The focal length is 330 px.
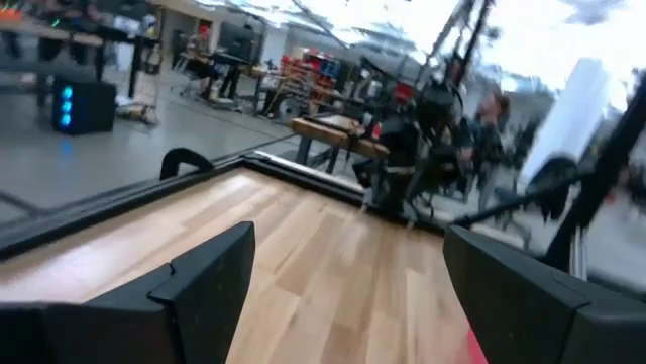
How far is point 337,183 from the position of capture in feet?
2.717

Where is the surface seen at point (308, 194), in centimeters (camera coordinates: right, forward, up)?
(-3.9, 74.4, -2.2)

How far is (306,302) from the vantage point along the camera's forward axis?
389 mm

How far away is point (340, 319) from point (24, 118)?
3.917 metres

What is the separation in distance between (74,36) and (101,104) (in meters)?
0.813

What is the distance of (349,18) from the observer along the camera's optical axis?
450.1 cm

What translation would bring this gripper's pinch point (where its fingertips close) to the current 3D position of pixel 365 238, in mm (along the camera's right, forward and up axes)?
(65, 497, -79)

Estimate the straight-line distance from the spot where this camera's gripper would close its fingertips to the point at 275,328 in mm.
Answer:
270

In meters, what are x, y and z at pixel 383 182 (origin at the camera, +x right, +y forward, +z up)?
(0.102, 0.578, 0.004)

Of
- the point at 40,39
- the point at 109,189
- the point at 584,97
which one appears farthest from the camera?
the point at 584,97

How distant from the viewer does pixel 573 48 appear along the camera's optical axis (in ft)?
11.924

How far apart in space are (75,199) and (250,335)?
229.2 centimetres

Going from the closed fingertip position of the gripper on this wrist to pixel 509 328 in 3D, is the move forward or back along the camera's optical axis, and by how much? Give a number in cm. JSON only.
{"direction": "back", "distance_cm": 3.4}

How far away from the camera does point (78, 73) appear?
3.210 metres

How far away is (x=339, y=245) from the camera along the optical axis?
0.552 meters

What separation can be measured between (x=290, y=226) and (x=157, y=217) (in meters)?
0.207

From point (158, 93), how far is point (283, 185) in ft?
17.297

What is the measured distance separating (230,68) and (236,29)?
568mm

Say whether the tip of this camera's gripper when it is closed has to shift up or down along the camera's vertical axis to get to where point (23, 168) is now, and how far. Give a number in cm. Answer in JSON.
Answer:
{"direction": "up", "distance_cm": 13.3}

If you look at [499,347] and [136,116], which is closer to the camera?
[499,347]

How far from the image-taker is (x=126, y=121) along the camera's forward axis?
12.619ft

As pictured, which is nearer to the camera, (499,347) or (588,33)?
(499,347)

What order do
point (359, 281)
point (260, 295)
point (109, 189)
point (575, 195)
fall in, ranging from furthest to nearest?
1. point (109, 189)
2. point (575, 195)
3. point (359, 281)
4. point (260, 295)

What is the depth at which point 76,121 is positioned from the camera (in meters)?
2.973

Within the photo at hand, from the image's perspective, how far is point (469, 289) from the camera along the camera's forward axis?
0.302 feet

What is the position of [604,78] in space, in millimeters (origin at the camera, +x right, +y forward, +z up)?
(2836, 3290, 1084)
